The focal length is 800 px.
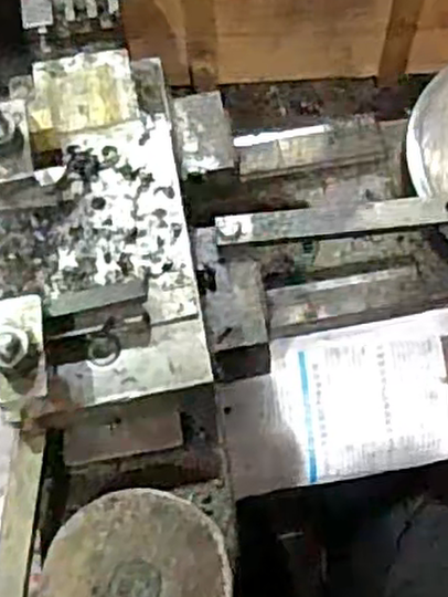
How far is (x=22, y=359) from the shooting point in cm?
39.1

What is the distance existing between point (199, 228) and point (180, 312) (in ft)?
0.328

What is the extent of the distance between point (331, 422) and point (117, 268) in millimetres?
226

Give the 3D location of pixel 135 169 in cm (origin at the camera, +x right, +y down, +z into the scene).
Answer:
(-5.3, -7.7, 48.1)

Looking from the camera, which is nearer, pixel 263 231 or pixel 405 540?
pixel 263 231

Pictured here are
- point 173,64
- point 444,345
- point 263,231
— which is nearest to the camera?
point 263,231

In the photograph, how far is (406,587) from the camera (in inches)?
23.47

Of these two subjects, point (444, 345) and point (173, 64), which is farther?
point (173, 64)

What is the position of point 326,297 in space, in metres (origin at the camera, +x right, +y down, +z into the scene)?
(0.067, 0.000, 0.521)

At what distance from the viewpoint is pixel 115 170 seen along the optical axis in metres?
0.482

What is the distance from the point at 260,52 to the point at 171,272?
1.064 feet

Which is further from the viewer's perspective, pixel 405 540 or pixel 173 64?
pixel 173 64

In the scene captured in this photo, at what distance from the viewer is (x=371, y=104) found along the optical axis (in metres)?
0.737

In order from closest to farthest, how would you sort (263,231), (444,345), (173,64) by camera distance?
(263,231)
(444,345)
(173,64)

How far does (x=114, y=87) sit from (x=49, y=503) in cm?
28.1

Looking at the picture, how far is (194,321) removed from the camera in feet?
1.437

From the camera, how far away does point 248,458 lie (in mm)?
606

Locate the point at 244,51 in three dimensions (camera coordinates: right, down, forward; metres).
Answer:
(0.018, -0.215, 0.696)

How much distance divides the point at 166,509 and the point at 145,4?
16.24 inches

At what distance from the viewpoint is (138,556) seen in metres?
0.419

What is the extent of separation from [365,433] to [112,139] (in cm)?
28.3

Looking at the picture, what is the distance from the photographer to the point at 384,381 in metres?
0.593

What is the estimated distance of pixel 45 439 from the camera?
1.430ft
